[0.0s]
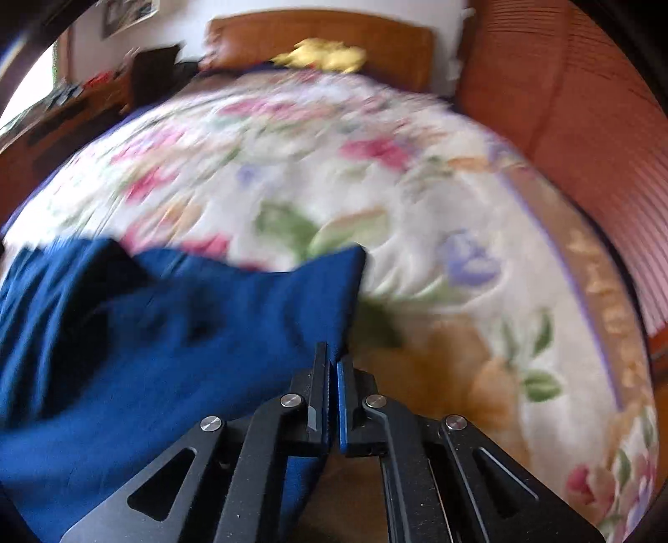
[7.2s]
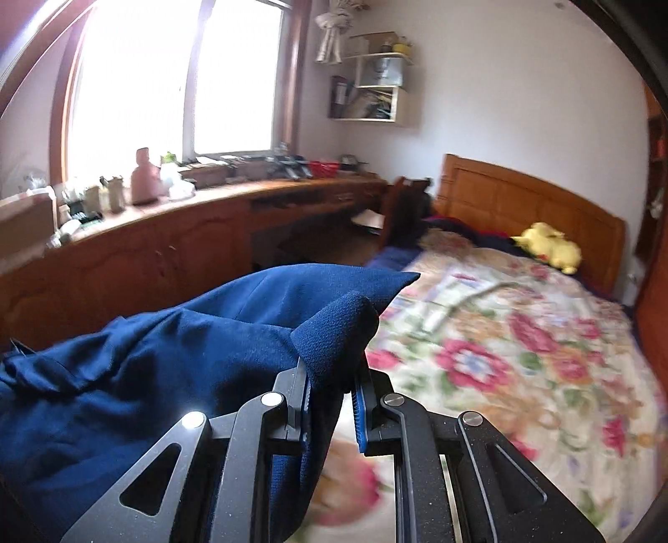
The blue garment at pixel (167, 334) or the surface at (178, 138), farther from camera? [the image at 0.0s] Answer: surface at (178, 138)
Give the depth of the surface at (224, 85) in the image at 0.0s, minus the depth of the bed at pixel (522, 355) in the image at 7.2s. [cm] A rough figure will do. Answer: 43
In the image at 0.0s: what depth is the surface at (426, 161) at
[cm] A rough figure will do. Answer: 41
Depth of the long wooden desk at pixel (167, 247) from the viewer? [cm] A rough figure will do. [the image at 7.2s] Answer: 84
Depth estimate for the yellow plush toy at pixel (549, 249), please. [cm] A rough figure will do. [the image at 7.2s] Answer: 100
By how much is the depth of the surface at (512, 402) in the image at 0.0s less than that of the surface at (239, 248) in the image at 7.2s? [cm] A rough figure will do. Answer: 97
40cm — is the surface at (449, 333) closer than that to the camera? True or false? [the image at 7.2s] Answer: False
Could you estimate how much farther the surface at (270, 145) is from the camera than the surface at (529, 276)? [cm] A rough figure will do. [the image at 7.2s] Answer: 61
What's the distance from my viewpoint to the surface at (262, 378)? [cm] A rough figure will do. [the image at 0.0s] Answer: 14
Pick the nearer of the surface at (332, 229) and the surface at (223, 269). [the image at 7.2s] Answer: surface at (223, 269)
